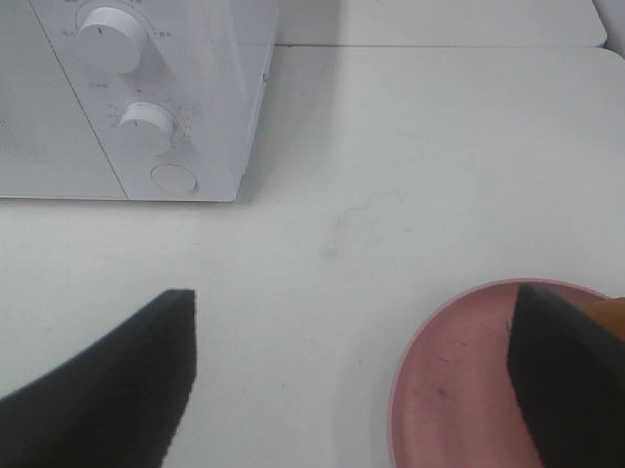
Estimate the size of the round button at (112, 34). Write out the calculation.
Actual span ≈ 4.0 cm
Endpoints: (101, 70), (121, 10)
Span in pixels = √((121 − 101)² + (70 − 10)²) = 63 px
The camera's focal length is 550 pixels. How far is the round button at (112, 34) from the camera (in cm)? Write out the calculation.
Distance from the camera = focal length × actual span ÷ span in pixels = 550 × 4.0 ÷ 63 = 34.9 cm
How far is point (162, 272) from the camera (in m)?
0.442
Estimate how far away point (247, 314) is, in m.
0.415
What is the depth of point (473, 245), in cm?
45.3
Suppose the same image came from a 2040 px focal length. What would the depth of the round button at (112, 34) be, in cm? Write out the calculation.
Distance from the camera = focal length × actual span ÷ span in pixels = 2040 × 4.0 ÷ 63 = 129.5 cm
